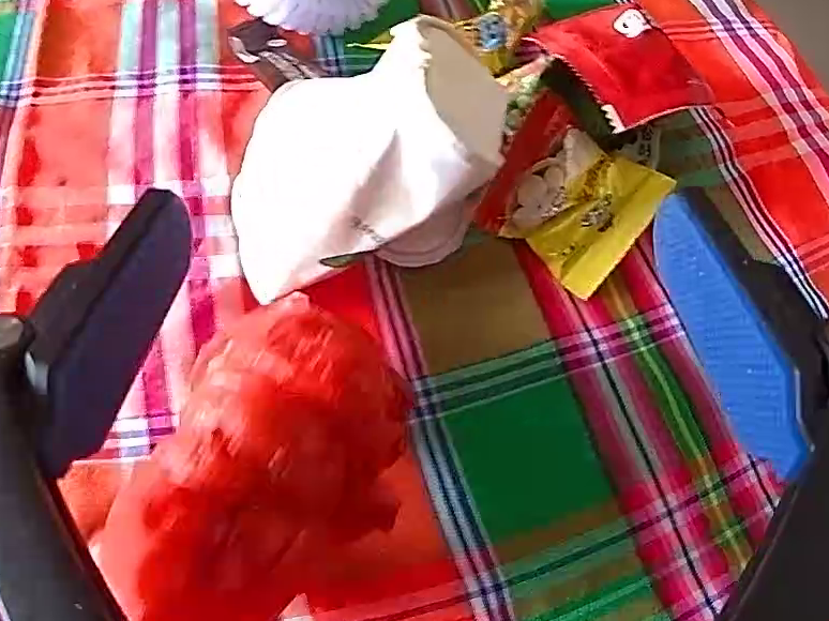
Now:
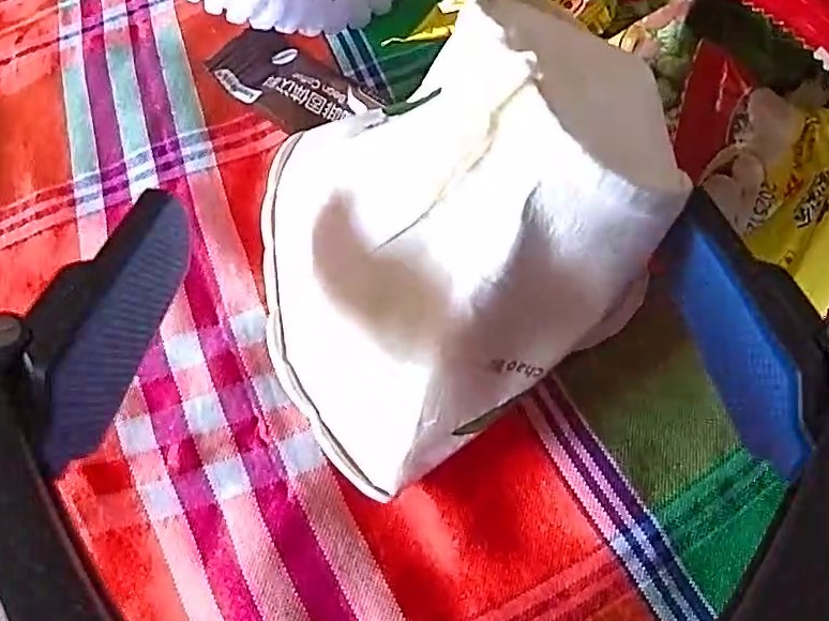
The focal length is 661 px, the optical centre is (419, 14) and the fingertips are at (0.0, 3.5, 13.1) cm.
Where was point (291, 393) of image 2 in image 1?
[229, 229]
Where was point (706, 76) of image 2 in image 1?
[543, 112]
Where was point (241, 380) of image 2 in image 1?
[199, 215]
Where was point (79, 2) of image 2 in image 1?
out of view
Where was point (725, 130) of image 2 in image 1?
[547, 148]
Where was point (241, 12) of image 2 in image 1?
[259, 9]
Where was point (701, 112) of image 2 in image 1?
[533, 132]
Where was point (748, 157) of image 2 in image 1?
[556, 169]
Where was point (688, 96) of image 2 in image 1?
[527, 120]
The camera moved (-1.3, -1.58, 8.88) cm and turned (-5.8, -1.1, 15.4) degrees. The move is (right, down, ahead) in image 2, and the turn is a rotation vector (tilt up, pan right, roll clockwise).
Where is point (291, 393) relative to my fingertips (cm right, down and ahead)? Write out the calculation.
Same point in image 1: (229, 229)
Lens distortion: too large to triangulate
Depth ~ 11.2 cm
Right of the camera ~ -2.5 cm
Down from the camera ~ 7.4 cm
From the fingertips = (right, down, depth) - fingertips = (-2.5, 7.4, 11.2) - (0.0, 3.5, 13.1) = (-2.5, 3.9, -1.9) cm
Between the fingers? no
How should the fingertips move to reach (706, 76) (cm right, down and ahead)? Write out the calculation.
Same point in image 1: (543, 112)
Lens distortion: too large to triangulate
Depth ~ 13.8 cm
Right of the camera ~ 6.4 cm
Down from the camera ~ 1.4 cm
From the fingertips = (right, down, depth) - fingertips = (6.4, 1.4, 13.8) - (0.0, 3.5, 13.1) = (6.4, -2.1, 0.7) cm
Between the fingers? no
